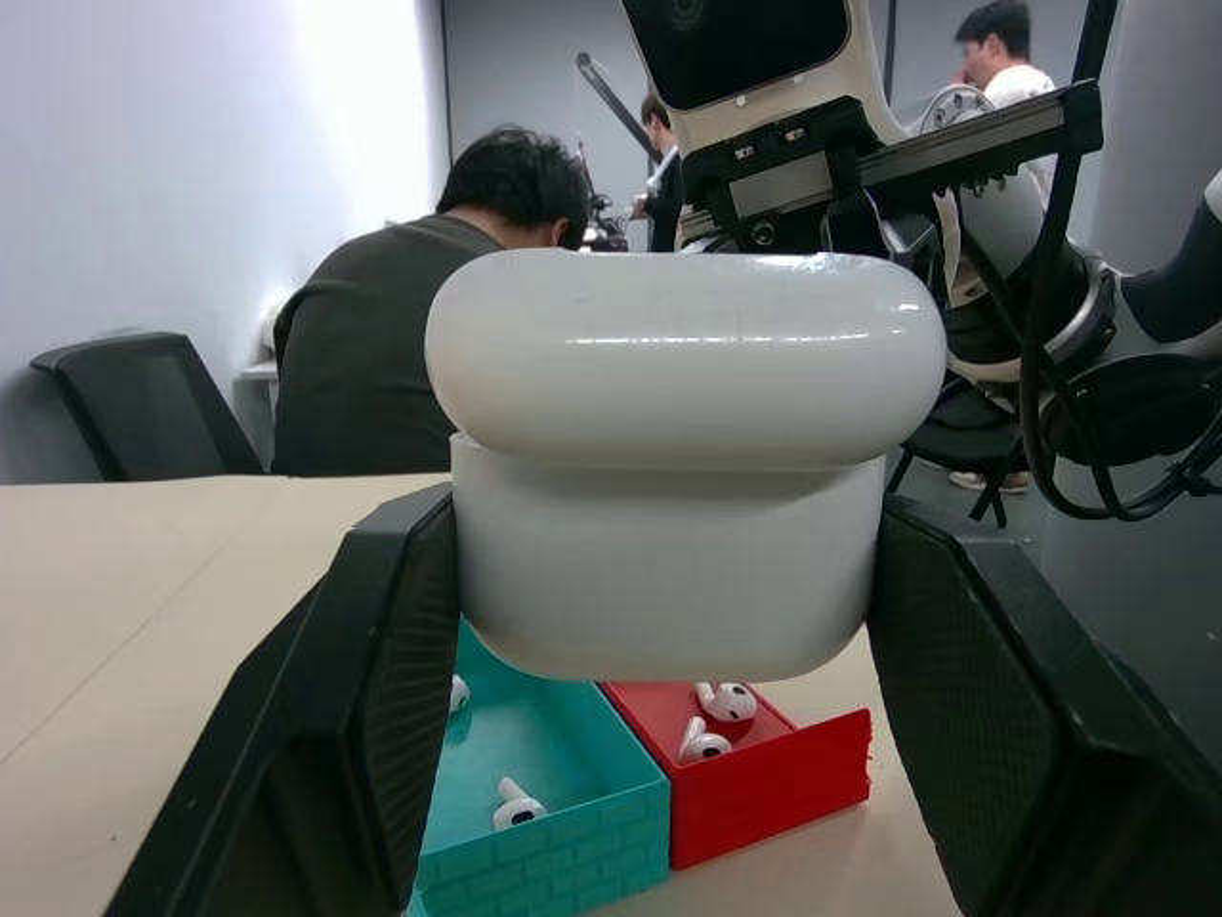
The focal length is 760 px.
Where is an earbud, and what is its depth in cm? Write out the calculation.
Location: (728, 702)
Edges: (699, 702), (755, 702)
Apparent size = 755 - 699 = 56 px
True size ≈ 2.3 cm
Distance = focal length * true size / apparent size = 760 * 2.3 / 56 = 31.2 cm
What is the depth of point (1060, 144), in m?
0.141
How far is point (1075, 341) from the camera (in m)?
0.278
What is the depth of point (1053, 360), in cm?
27.7
